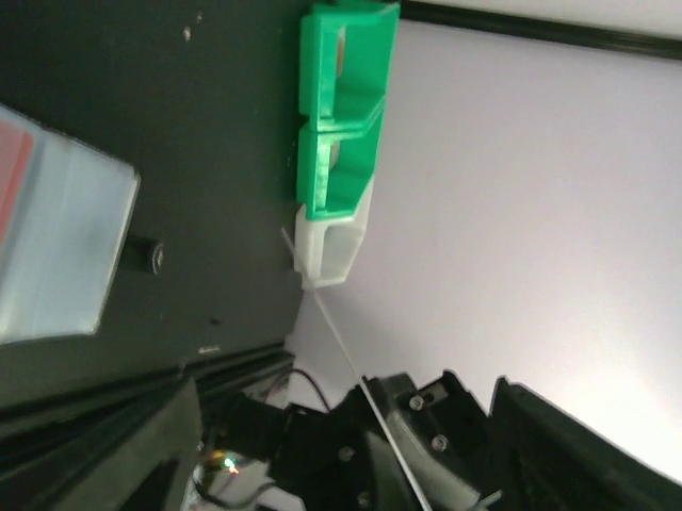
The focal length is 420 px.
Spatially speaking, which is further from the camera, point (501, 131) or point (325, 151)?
point (501, 131)

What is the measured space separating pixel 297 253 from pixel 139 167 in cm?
35.1

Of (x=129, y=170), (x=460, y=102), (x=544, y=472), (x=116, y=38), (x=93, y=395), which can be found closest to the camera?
(x=544, y=472)

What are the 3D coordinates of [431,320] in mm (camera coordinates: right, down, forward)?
(164, 115, 772)

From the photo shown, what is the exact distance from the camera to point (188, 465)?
0.306 feet

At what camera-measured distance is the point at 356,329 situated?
0.79 metres

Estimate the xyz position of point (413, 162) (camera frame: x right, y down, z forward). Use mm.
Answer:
(139, -187, 814)

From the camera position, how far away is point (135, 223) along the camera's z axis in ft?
0.85

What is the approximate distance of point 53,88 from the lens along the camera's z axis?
0.18m

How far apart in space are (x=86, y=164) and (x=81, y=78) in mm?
41

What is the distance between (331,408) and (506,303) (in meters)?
0.75

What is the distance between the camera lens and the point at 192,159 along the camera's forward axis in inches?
11.95

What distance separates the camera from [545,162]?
0.78m

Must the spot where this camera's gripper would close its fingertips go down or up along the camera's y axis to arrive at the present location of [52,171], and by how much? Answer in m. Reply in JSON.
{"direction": "up", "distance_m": 0.072}

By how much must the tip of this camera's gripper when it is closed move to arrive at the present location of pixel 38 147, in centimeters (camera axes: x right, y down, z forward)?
(-12.9, -8.0, 7.9)

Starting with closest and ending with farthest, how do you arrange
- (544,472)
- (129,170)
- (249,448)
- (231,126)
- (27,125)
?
(544,472), (27,125), (129,170), (231,126), (249,448)

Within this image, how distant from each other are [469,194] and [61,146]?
71.3cm

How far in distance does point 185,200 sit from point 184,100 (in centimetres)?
7.1

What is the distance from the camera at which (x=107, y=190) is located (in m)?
0.22

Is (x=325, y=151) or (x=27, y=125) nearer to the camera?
(x=27, y=125)

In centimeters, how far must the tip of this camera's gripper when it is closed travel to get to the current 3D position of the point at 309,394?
72.9

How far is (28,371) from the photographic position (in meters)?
0.21

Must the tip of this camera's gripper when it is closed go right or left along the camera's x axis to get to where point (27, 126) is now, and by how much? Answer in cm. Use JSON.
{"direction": "left", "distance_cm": 12.9}

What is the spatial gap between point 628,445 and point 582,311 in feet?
0.77

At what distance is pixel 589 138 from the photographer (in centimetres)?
77.4

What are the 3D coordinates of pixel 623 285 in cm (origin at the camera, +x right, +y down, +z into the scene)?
(49.8, 4.8, 73.2)

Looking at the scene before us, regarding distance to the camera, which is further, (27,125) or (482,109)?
(482,109)
